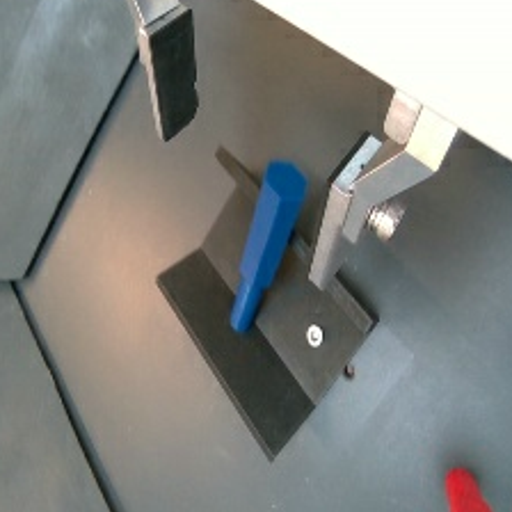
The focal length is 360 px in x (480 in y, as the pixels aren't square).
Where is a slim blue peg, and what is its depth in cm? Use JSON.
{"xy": [282, 193], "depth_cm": 16.7}
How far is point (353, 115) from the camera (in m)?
0.238
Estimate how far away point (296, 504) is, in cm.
23.6
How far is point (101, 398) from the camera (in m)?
0.319
